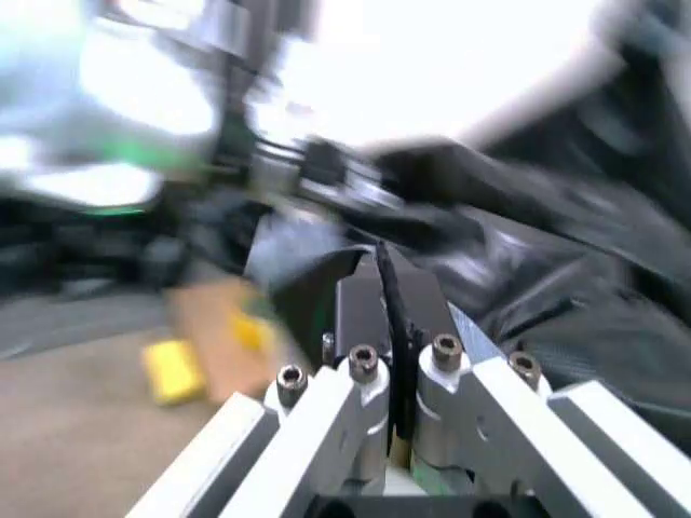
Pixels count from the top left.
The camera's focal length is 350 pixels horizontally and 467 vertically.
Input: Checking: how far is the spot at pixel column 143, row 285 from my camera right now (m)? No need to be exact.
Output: 0.84 m
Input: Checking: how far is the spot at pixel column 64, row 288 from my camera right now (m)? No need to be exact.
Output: 0.78 m
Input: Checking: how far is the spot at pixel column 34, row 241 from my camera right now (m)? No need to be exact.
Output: 0.75 m
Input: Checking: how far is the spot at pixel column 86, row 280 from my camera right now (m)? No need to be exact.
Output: 0.79 m
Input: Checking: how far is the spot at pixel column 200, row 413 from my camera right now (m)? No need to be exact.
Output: 0.65 m
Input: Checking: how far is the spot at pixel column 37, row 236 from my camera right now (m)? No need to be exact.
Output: 0.76 m
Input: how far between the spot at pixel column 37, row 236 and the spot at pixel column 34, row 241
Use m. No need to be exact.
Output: 0.01 m
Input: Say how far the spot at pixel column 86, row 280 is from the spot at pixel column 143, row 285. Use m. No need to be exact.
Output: 0.11 m
